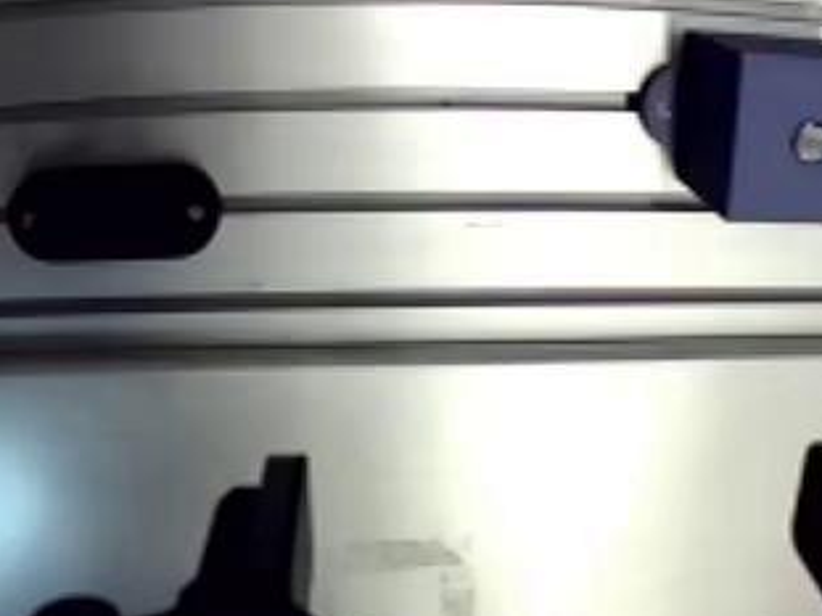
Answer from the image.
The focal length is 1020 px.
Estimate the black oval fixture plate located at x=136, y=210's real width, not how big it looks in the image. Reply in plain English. I'd estimate 44 mm.
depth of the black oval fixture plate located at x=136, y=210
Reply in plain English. Depth: 462 mm.
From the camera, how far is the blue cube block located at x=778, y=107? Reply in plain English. 396 mm.
